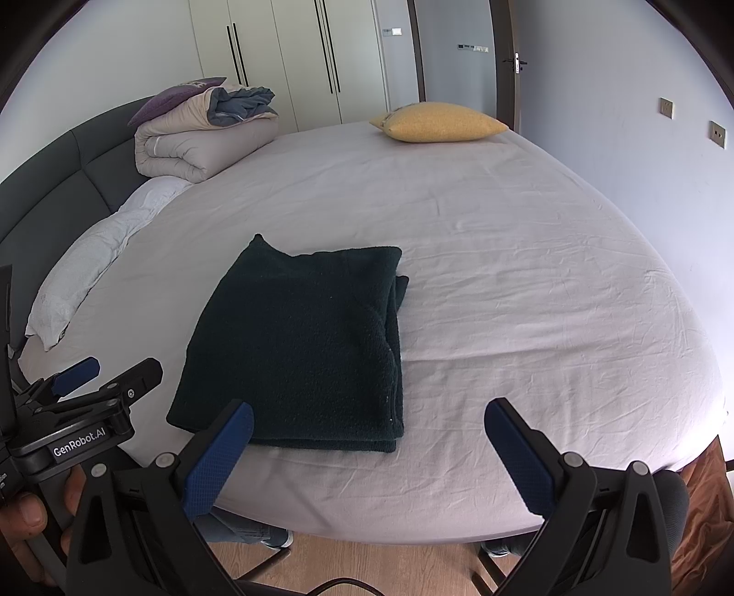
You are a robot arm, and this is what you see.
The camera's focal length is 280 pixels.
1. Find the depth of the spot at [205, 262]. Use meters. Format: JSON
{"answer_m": 0.474}
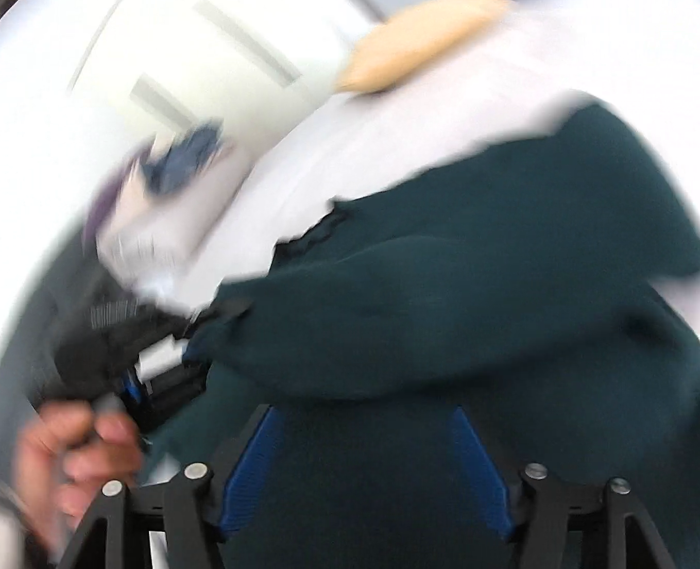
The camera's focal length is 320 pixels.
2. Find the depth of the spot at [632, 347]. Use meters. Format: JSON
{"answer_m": 0.099}
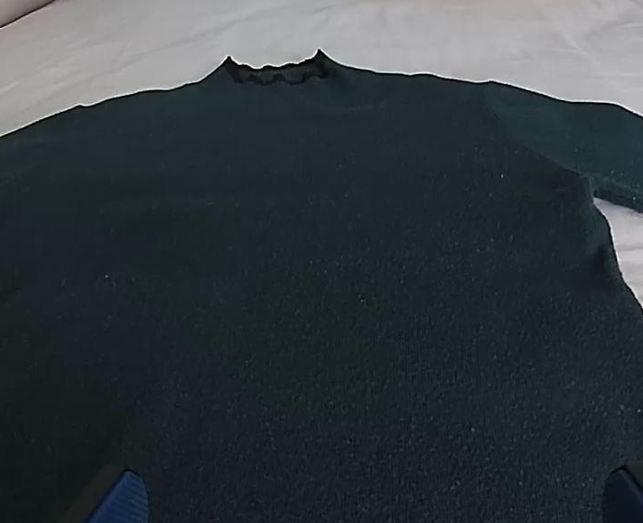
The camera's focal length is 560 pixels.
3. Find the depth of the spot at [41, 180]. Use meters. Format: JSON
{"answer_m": 0.370}
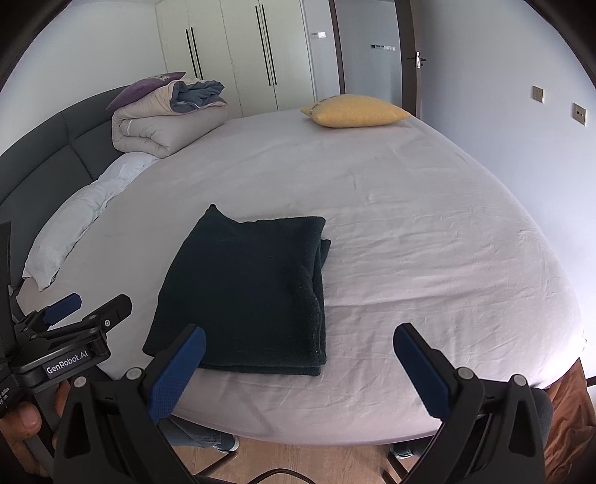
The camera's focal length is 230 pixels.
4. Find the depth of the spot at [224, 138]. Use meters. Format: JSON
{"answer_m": 1.022}
